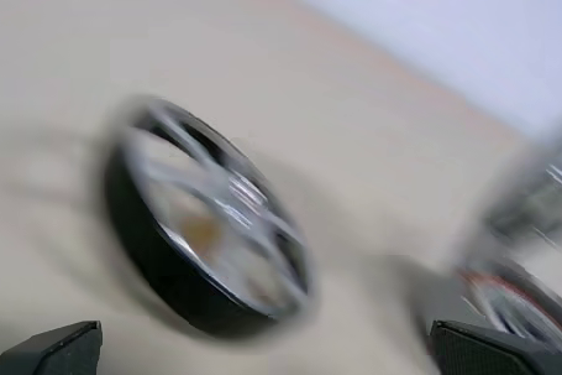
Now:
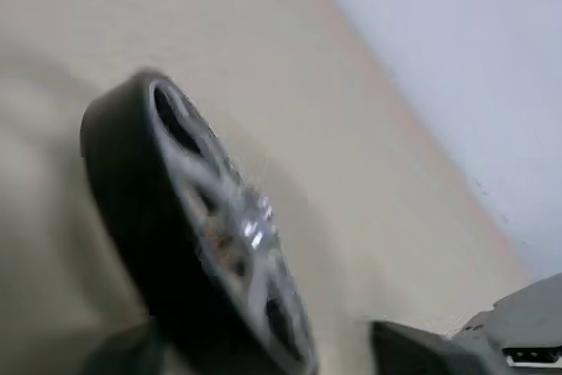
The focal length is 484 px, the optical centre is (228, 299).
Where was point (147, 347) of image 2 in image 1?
on the gripper
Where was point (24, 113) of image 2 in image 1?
[51, 167]
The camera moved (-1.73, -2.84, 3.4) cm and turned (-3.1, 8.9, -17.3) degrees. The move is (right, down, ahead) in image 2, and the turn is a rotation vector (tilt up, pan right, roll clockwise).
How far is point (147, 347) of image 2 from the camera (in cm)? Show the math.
Same point in image 1: it moves with the camera, so can't triangulate
Depth: about 8.9 cm
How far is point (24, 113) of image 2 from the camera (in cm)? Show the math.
Same point in image 1: (51, 167)
Lens distortion: small
With the camera's turn undone = (51, 167) rotated by (3.1, -8.9, 17.3) degrees = (14, 66)
Parallax in y = 66 - 113 = -47 px
Pixels from centre = 66 - 299 = -233 px
Depth = (focal length * move down - pixels from centre * move ahead) / parallax = (484 * (-2.84) - (-233) * 3.4) / (-47) = (-1374.56 - (-792.2)) / (-47) = -582.36 / (-47) = 12.4 cm
